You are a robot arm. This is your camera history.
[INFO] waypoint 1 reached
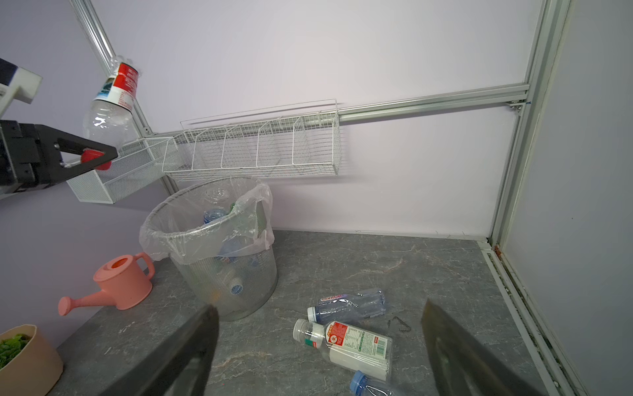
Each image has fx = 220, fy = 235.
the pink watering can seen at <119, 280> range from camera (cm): 63
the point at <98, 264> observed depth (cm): 72
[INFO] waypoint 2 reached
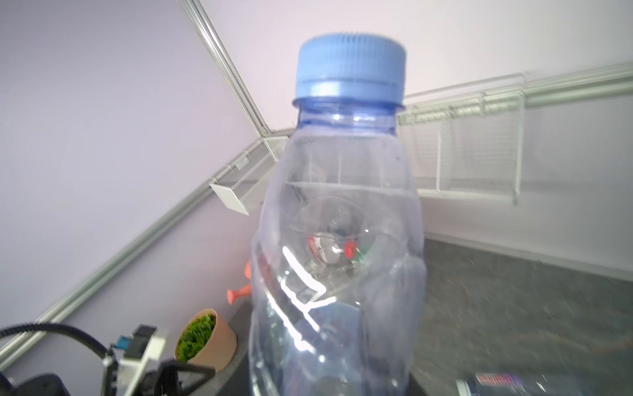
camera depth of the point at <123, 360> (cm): 31
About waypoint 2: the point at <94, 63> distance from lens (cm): 54
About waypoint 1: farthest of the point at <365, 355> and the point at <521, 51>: point at <521, 51>
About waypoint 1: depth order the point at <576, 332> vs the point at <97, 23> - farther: point at <97, 23>
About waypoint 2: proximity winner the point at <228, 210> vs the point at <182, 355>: point at <182, 355>
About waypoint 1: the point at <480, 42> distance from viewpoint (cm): 50
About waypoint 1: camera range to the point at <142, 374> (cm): 6
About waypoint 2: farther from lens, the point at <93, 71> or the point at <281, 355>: point at <93, 71>
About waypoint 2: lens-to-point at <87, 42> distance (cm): 53
